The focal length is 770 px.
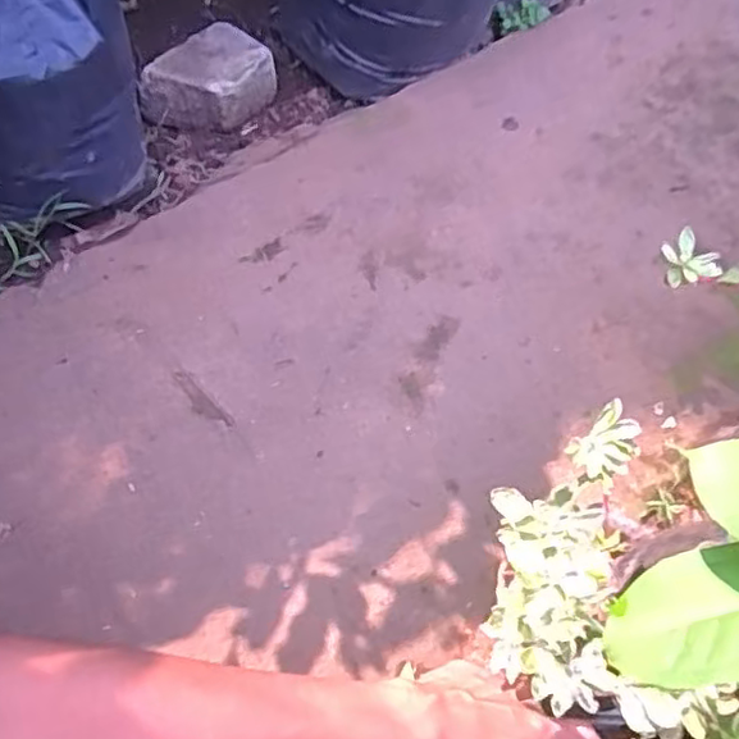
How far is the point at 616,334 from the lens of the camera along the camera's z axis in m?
0.798

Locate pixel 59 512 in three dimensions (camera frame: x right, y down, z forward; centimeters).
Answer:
(-26.6, 12.3, 62.5)

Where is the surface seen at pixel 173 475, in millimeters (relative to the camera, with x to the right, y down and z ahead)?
(-175, 94, 659)

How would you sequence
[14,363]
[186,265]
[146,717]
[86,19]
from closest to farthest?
[146,717], [86,19], [14,363], [186,265]

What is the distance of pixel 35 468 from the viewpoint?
0.640 meters

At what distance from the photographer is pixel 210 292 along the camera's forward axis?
746mm

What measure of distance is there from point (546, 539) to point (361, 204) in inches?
18.12

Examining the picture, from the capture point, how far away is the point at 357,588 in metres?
0.638

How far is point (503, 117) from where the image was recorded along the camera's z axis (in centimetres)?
90.3

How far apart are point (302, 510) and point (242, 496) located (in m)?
0.054

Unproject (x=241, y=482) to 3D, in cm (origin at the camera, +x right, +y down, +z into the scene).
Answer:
(-11.6, 10.0, 66.7)

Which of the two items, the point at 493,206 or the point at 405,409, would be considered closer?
the point at 405,409

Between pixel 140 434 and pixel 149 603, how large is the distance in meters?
0.150

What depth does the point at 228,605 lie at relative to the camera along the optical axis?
616 mm

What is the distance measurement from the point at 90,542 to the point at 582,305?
1.725 feet

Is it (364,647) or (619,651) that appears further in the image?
(364,647)

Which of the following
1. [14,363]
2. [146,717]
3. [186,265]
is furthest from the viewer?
[186,265]

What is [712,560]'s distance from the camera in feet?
1.060

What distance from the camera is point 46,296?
0.720 metres

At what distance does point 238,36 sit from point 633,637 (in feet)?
2.591

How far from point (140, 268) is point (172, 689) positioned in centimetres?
47.8

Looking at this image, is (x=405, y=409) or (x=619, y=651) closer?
(x=619, y=651)

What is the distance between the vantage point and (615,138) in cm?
90.5
